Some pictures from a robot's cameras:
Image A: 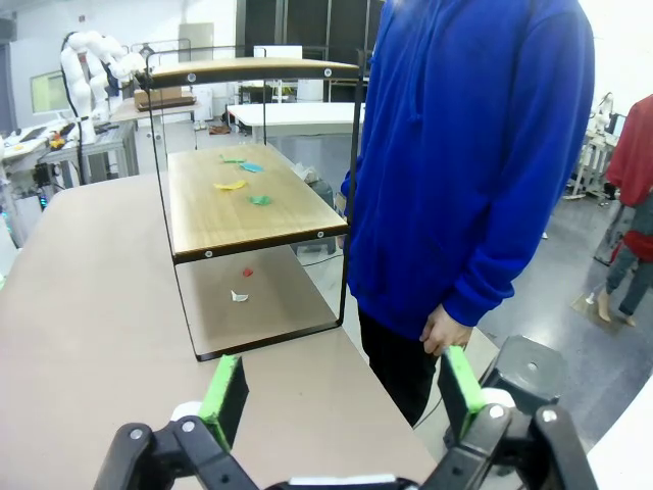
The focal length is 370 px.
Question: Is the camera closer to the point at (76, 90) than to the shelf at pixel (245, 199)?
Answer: no

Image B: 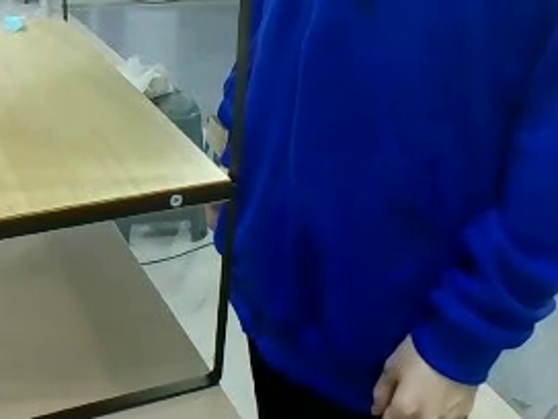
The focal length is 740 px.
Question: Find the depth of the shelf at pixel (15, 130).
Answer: 46.8 cm

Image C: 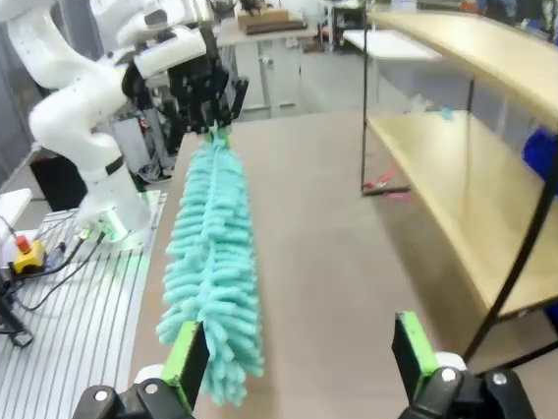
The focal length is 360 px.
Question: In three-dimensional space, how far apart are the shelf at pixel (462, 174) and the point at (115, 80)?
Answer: 70.7 cm

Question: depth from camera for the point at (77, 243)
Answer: 76.9 cm

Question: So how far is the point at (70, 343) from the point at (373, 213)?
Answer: 66.4 cm

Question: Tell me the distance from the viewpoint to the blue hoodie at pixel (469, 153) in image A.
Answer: 44.7 cm

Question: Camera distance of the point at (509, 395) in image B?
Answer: 179.5 cm

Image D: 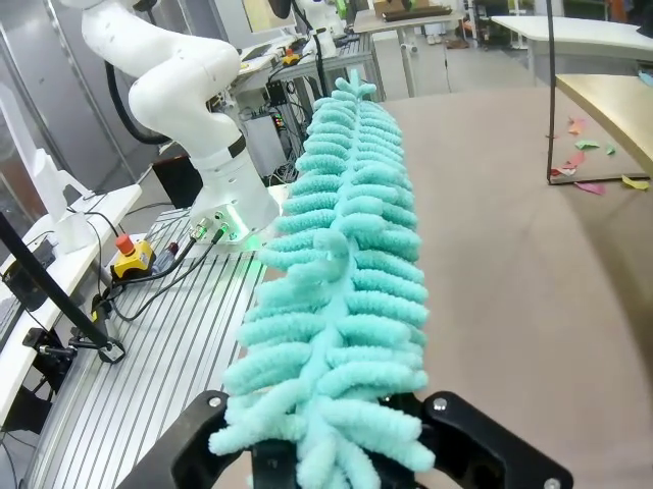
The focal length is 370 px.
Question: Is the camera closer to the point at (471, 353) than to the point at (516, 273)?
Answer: yes

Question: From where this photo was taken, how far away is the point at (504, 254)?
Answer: 38.6 cm

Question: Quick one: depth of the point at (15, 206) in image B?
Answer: 38.4 cm

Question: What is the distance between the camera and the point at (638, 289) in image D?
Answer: 29.2 cm

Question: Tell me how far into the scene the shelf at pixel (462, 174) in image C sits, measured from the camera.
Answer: 41.7 cm

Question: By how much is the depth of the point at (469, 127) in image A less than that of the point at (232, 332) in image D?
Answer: 16.8 cm

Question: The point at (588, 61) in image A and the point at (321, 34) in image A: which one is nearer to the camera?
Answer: the point at (588, 61) in image A

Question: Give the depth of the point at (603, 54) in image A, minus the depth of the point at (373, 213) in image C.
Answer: 315.0 cm

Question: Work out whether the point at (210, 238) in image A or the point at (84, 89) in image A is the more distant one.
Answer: the point at (84, 89) in image A

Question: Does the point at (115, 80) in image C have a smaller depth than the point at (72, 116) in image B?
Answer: no

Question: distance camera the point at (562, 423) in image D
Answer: 23.6 cm

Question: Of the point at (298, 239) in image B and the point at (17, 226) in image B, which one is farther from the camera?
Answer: the point at (298, 239) in image B

